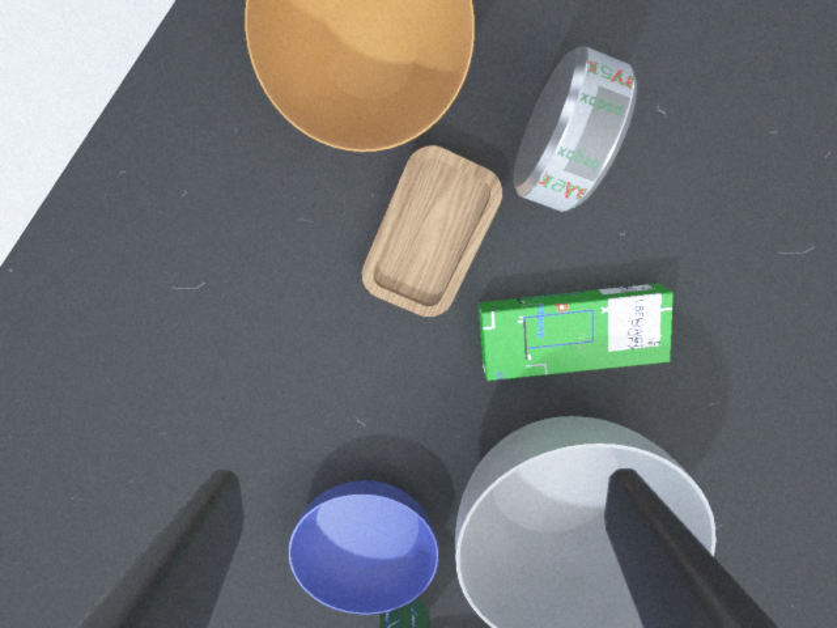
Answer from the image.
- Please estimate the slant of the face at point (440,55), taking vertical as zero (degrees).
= 43
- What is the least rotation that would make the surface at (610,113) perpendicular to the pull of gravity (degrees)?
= 16
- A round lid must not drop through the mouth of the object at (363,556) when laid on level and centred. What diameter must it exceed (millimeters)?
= 112
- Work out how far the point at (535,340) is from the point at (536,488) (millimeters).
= 139
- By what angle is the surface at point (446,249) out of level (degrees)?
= 0
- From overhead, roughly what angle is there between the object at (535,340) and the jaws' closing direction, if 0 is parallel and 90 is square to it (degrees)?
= 6
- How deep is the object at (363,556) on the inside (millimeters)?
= 34
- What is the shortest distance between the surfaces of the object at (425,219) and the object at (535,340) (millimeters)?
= 20
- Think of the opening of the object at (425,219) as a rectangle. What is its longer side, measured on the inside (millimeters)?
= 92
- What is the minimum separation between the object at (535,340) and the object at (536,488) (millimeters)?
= 31
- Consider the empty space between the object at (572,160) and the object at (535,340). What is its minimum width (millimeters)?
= 68
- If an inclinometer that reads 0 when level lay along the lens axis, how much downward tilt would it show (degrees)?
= 71
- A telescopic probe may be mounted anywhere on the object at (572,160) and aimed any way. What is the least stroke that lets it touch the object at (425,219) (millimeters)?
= 10
